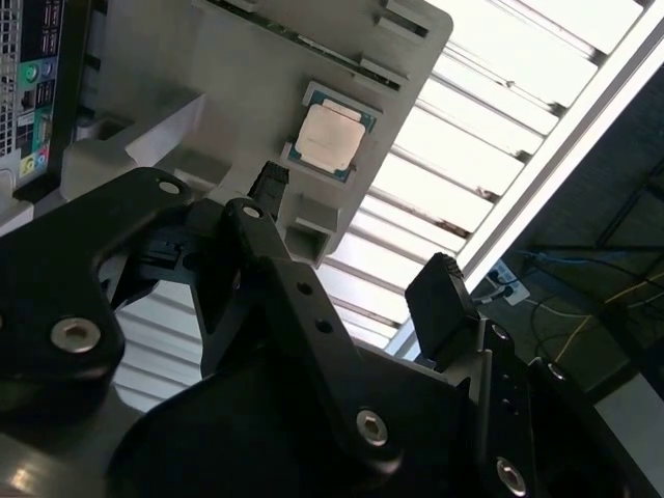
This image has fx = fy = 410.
Depth of pixel <335, 302> from the viewer?
Somewhere near 16.0 inches.
How much farther away does pixel <221, 172> sit than pixel <95, 238>?
Roughly 9.3 inches.
What distance is pixel <258, 229> from the camera at?
It's about 4.1 inches away.
Estimate depth: pixel <579, 236>.
50.0 inches from the camera.
Tell me by how much pixel <50, 68> is farther from the camera than pixel <141, 177>.
Pixel <50, 68> is 7.0 inches farther back.
Kindly provide the distance between pixel <221, 172> and pixel <141, 177>.
~8.6 inches
